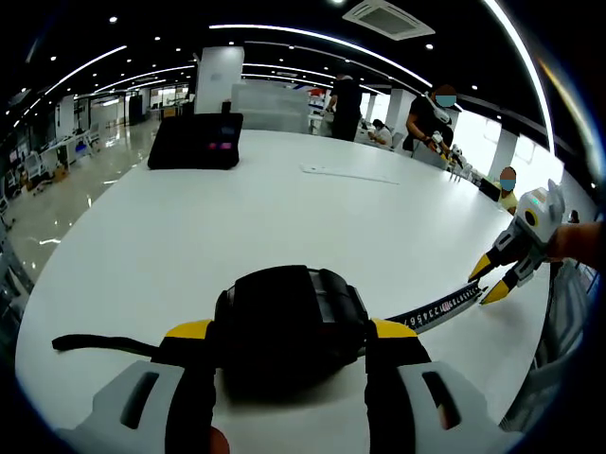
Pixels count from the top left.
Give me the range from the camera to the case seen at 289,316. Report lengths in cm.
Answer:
7.5
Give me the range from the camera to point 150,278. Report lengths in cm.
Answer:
16.5
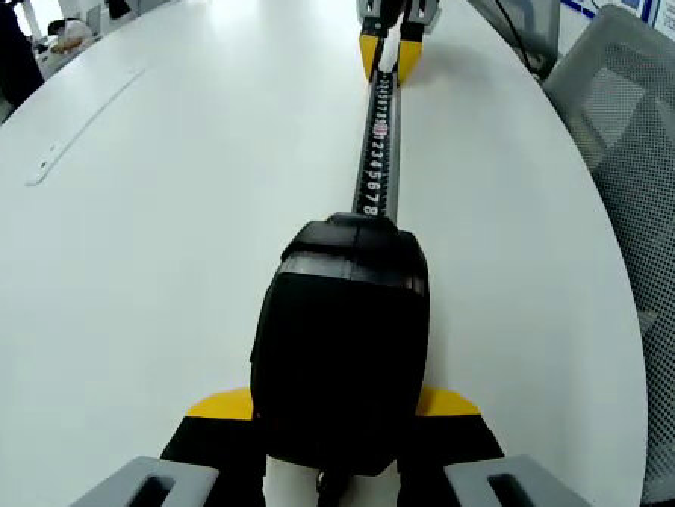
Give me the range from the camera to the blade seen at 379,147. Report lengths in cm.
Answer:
22.4
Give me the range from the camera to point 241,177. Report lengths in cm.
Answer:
23.4
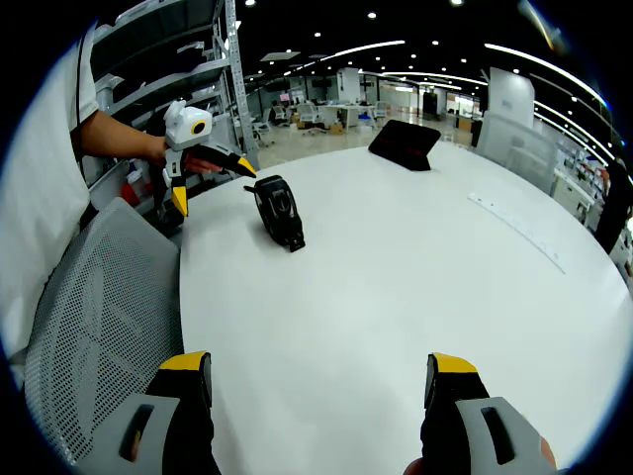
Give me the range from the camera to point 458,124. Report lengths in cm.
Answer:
379.4
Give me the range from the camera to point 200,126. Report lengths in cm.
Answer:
25.7
